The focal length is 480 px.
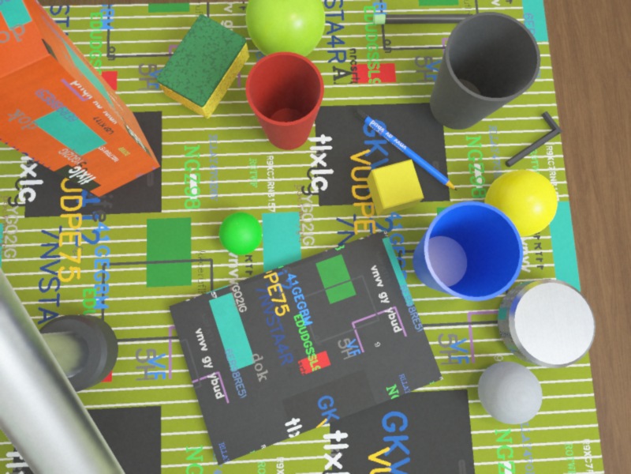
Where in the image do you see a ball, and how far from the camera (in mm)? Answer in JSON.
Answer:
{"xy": [509, 393], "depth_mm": 428}

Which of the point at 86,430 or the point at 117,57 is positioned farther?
the point at 117,57

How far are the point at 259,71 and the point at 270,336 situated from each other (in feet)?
0.83

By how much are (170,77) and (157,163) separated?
88 mm

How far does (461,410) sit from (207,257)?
0.30 meters

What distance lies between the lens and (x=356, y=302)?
48.1 centimetres

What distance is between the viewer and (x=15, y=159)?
0.50 m

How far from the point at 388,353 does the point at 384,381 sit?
0.03 metres

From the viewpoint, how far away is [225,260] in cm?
49.3

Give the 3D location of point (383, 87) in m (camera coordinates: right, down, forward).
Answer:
(0.075, -0.165, 0.527)

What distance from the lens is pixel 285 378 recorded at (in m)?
0.47

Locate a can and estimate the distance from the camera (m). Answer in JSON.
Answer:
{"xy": [546, 323], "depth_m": 0.458}

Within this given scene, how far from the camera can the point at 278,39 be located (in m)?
0.47

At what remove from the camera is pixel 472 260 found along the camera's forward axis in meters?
0.49

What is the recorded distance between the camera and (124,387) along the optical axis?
47.1 cm

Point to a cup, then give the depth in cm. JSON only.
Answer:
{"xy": [285, 97], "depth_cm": 49.6}

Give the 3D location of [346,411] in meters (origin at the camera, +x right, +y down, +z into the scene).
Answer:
(0.030, 0.169, 0.464)

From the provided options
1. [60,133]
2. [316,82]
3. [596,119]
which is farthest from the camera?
[596,119]

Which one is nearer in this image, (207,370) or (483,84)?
(207,370)

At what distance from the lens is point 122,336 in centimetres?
47.8
